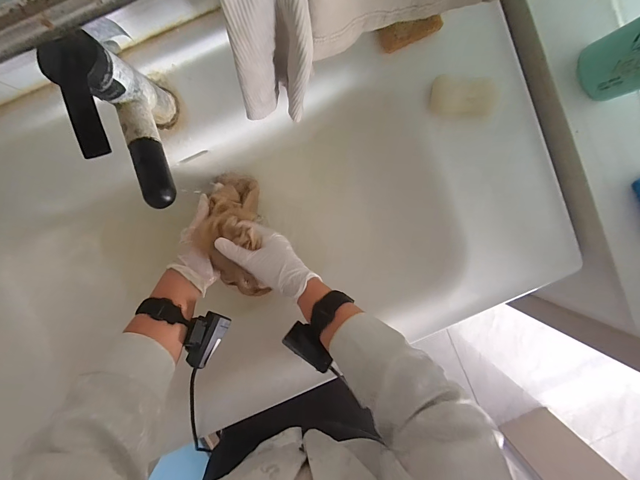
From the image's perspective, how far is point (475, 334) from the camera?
52.83 inches

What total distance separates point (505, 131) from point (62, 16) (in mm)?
457

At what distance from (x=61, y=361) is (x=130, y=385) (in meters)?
0.28

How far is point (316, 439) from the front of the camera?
1.004ft

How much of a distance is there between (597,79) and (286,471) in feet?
1.79

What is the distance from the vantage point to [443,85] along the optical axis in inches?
15.50

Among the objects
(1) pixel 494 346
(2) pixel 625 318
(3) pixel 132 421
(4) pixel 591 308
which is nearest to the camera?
(3) pixel 132 421

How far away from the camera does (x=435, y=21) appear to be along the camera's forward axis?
38.0 cm

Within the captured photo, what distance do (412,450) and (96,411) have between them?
0.29 m

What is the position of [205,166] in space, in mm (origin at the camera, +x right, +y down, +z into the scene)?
(-198, -127, 534)

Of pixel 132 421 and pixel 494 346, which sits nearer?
pixel 132 421

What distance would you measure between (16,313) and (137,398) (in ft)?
0.97

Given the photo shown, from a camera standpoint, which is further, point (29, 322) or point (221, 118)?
point (29, 322)

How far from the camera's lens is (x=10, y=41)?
0.502 feet

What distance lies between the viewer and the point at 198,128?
1.306 feet

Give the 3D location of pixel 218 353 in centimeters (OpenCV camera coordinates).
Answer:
(-16.8, 18.8, 51.2)

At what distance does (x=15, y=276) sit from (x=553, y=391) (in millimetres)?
1880

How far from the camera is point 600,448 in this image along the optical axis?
1.41 meters

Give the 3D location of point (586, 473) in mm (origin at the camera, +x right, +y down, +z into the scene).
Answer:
(898, 787, 1045)

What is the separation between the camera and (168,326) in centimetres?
37.4

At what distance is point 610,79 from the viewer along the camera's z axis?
0.37 metres

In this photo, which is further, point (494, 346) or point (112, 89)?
point (494, 346)

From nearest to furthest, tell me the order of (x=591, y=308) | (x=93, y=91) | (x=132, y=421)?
1. (x=93, y=91)
2. (x=132, y=421)
3. (x=591, y=308)
